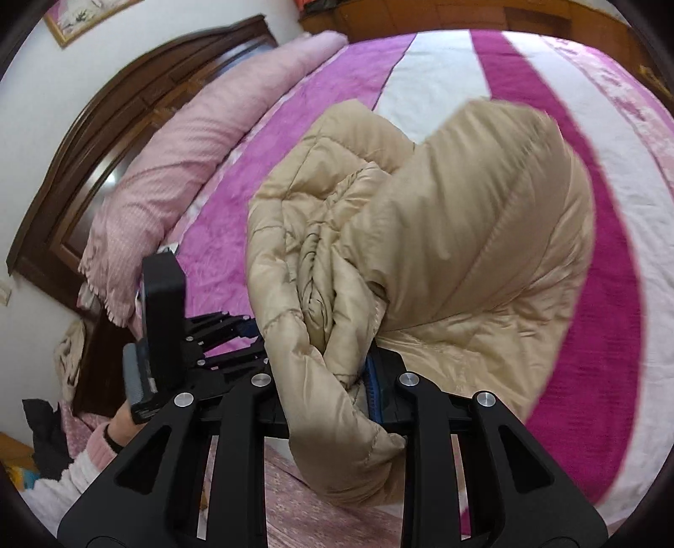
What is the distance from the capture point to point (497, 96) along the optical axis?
0.39 m

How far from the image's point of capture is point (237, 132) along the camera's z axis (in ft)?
2.41

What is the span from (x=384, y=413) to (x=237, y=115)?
913 millimetres

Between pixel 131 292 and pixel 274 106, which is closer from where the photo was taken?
pixel 131 292

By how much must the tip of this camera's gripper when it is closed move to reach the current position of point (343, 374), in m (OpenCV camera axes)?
(0.002, 0.000, -0.046)

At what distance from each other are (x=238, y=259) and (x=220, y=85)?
0.79 meters

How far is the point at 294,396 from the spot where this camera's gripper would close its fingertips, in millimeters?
64

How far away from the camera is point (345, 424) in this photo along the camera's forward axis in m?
0.06

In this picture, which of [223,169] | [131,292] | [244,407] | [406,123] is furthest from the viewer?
[223,169]

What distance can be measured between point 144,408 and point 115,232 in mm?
616

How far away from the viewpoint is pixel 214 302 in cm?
40.8

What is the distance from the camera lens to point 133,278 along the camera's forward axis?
0.53 metres

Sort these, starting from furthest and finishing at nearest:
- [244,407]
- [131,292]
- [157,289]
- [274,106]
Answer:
[274,106] → [131,292] → [157,289] → [244,407]

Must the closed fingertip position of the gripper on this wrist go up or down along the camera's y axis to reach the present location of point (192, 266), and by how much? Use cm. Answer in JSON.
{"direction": "up", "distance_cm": 4.3}

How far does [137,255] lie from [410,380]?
2.351ft

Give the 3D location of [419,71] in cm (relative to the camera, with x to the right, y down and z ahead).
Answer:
(26.1, -60.1, 57.4)

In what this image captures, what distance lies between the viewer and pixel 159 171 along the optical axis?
565 mm

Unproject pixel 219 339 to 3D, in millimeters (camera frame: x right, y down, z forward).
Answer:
(-111, 68, 225)

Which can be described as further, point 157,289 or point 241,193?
point 241,193

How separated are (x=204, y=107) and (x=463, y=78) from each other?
80.0 centimetres

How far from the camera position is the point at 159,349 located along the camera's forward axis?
0.432 ft

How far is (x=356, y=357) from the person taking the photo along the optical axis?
0.09 m

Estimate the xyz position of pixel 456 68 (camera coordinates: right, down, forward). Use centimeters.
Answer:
(35.8, -58.3, 51.1)

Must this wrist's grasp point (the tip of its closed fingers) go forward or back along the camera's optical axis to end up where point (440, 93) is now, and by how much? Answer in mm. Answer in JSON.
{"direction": "forward", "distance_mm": 333}

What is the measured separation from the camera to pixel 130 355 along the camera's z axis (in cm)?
16.1

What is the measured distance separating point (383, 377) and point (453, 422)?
0.03m

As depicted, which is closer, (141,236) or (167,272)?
(167,272)
